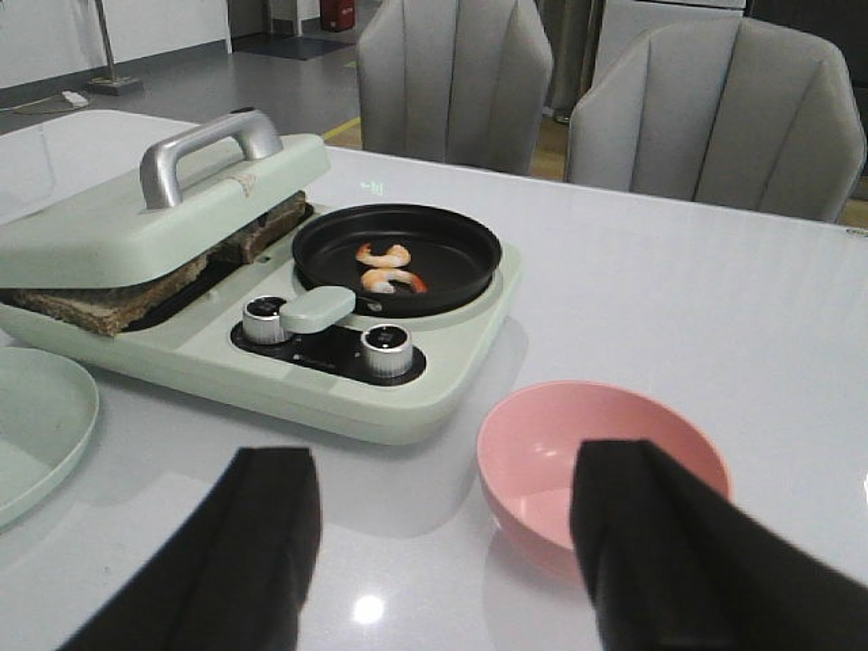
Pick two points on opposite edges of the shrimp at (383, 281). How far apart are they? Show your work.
True size ≈ 4.7 cm
Edges: (361, 281), (423, 281)
Size in pixels = 423 - 361 = 62 px
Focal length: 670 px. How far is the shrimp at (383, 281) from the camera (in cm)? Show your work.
Depth = focal length × true size / size in pixels = 670 × 4.7 / 62 = 50.8 cm
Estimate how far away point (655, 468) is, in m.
0.095
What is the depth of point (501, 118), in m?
1.729
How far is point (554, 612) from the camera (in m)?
0.343
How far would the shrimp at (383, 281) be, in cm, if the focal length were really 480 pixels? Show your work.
Depth = focal length × true size / size in pixels = 480 × 4.7 / 62 = 36.4 cm
